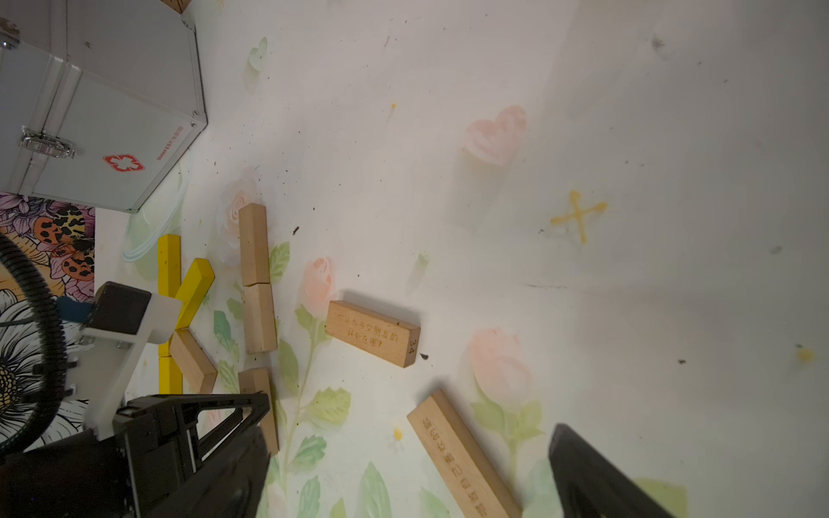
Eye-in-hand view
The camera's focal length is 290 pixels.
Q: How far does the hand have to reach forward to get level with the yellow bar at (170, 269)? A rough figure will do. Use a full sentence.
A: The remaining forward travel before the fingers are even with the yellow bar at (170, 269) is 0.28 m.
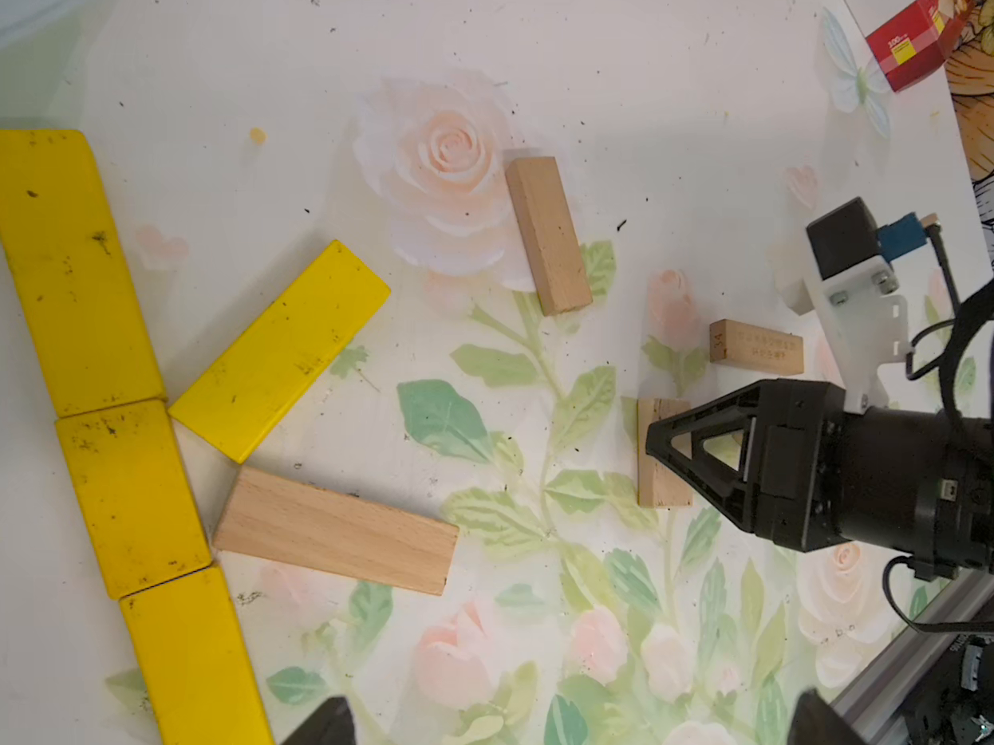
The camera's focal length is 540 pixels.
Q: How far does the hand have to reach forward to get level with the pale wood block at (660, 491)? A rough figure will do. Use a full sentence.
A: The remaining forward travel before the fingers are even with the pale wood block at (660, 491) is 0.20 m.
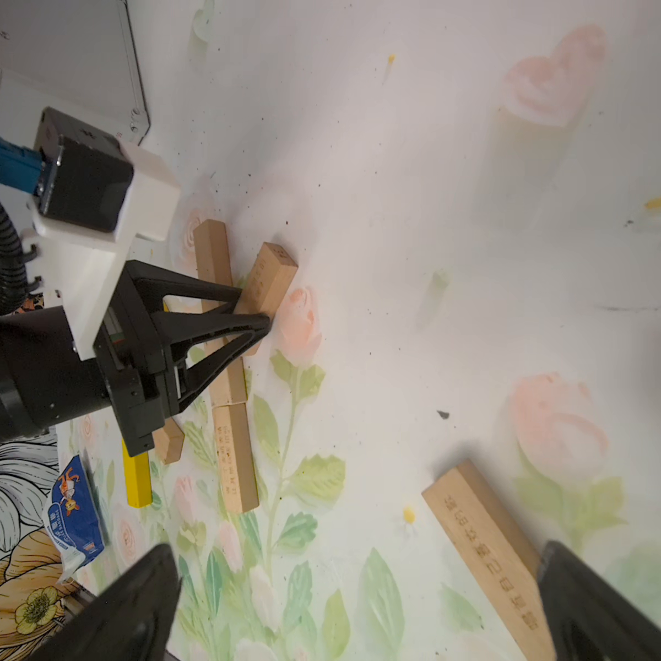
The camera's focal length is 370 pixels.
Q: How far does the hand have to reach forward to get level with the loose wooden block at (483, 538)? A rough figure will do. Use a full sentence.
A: The remaining forward travel before the fingers are even with the loose wooden block at (483, 538) is 0.05 m.
